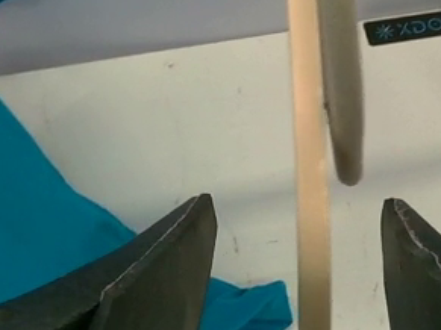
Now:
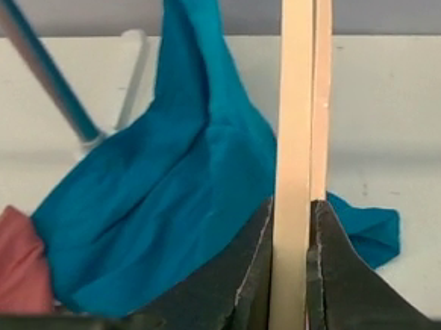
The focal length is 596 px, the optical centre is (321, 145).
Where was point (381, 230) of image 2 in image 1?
[269, 308]
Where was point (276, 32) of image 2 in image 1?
[91, 58]
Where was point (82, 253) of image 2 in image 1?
out of view
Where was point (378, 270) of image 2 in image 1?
out of view
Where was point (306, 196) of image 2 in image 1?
moved
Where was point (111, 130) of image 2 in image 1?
out of view
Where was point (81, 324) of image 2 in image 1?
on the gripper
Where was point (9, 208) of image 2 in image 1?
out of view
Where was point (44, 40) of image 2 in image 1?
out of view
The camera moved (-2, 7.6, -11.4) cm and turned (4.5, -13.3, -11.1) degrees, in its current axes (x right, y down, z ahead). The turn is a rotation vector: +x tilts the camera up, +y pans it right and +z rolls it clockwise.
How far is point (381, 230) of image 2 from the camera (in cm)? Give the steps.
In image 1: (269, 308)
Lens distortion: small
Corrected for the turn = (269, 308) rotated by (-4.5, 13.3, 11.1) degrees = (372, 360)
Shift in y = 360 - 230 = 130 px
Pixels from centre = 360 - 145 = 215 px
Depth = (focal length * move down - pixels from centre * move ahead) / shift = (596 * 7.6 - 215 * (-11.4)) / 130 = (4529.6 - (-2451)) / 130 = 6980.6 / 130 = 53.7 cm
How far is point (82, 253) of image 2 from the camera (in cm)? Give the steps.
In image 1: out of view, so can't triangulate
Estimated depth: about 59.9 cm
